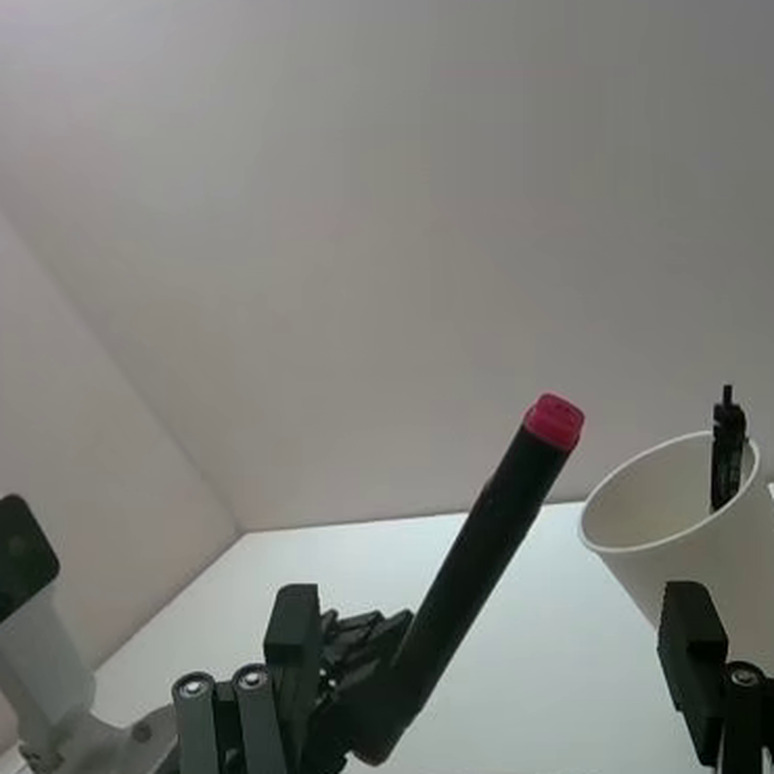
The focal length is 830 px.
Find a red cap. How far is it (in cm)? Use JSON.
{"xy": [553, 421], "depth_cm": 18.8}
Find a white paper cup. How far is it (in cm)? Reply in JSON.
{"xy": [647, 521], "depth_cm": 40.8}
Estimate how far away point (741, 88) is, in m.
0.407
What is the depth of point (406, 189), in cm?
57.8
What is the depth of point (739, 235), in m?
0.455
